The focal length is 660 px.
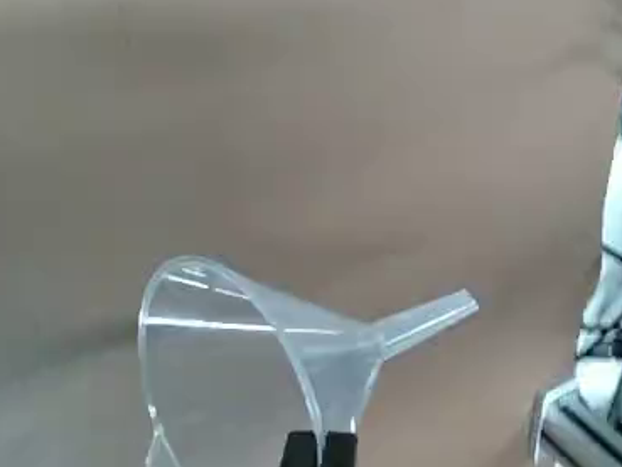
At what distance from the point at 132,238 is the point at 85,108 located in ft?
0.201

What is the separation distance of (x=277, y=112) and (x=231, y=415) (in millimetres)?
141

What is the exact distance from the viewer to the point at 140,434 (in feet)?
1.144

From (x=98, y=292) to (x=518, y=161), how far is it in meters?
0.248

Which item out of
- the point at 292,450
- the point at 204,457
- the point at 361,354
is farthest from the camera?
the point at 204,457

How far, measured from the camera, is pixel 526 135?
38.4 cm

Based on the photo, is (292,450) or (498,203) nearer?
(292,450)

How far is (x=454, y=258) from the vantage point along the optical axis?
0.402 meters

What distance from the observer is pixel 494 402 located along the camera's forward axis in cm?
49.3

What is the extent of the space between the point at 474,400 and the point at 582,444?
110mm

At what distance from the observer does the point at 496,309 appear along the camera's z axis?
17.45 inches

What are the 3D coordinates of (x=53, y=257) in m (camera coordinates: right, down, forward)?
(-0.109, 0.010, 0.285)

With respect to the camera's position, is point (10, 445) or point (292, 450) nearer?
point (292, 450)

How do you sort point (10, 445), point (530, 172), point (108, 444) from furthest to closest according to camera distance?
1. point (530, 172)
2. point (108, 444)
3. point (10, 445)

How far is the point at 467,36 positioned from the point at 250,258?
0.158 m

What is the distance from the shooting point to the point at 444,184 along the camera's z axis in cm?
37.0

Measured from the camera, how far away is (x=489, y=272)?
1.387 ft

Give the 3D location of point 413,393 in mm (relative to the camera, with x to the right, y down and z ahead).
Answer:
(71, 110, 442)

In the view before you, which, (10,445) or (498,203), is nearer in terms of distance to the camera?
(10,445)

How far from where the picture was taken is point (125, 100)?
0.271m

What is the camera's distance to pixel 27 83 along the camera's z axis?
0.827 ft

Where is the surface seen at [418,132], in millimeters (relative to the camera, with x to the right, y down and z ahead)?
(57, -53, 346)

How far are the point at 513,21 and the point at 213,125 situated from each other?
0.170m
